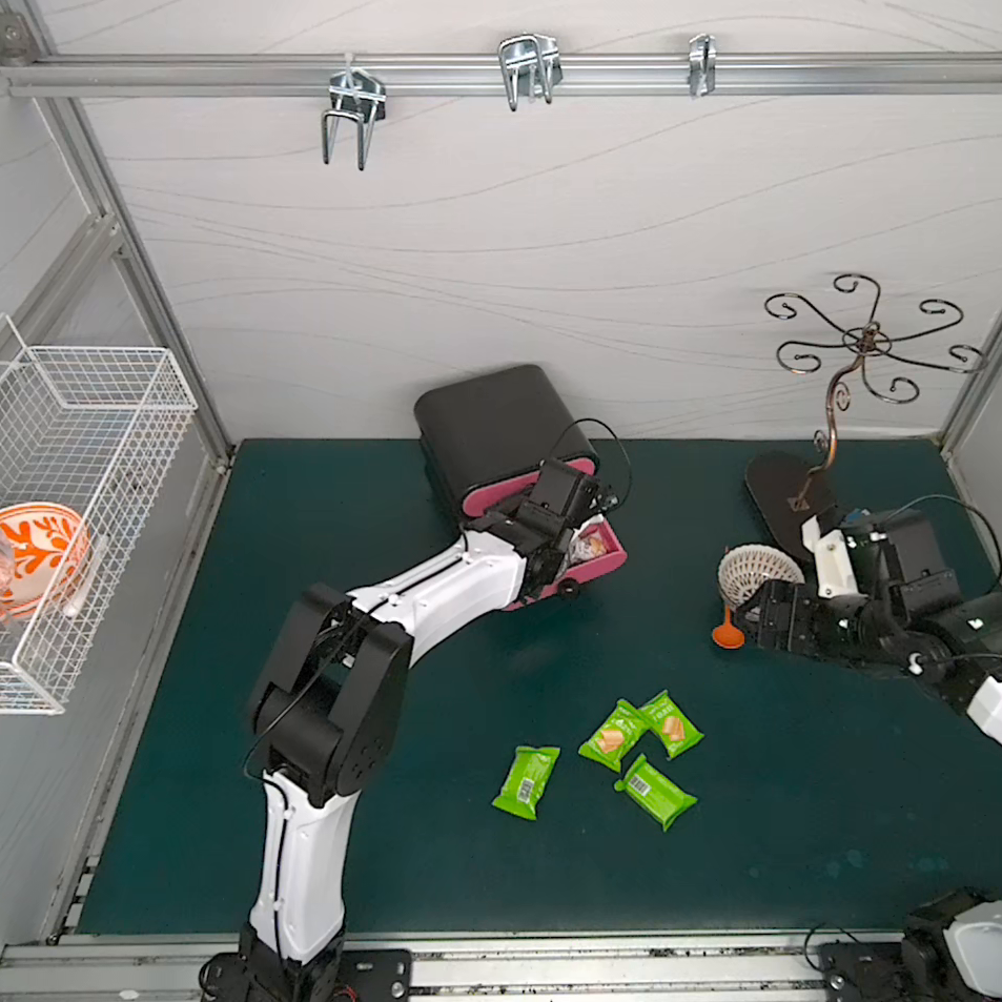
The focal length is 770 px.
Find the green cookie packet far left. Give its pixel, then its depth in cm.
(531, 770), 87.4 cm
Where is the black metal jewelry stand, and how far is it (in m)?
(868, 341), 0.905 m
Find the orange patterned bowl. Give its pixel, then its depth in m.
(53, 548), 0.685 m
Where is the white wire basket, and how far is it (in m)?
(27, 488), 0.758 m
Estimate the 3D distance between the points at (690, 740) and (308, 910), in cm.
47.0
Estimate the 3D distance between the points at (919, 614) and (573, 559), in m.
0.465
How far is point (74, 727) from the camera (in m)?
0.893
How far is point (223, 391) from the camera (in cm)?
119.2
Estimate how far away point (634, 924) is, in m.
0.795
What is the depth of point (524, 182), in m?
0.951
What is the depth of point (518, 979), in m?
0.765
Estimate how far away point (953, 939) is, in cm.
63.9
